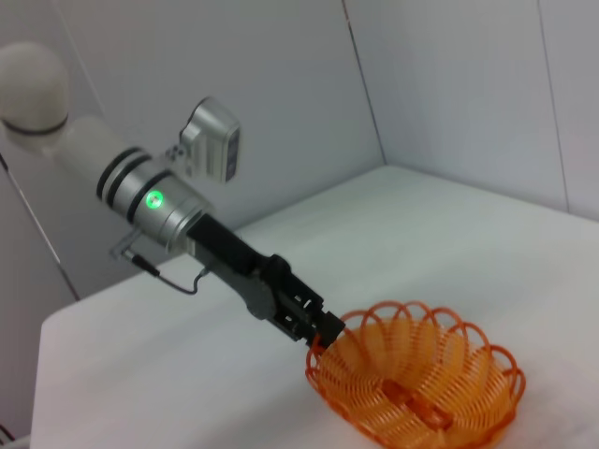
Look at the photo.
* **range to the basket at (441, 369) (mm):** 439
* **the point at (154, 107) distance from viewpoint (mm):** 820
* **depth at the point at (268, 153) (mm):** 902
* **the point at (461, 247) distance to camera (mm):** 625
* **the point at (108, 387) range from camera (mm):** 595
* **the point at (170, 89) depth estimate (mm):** 823
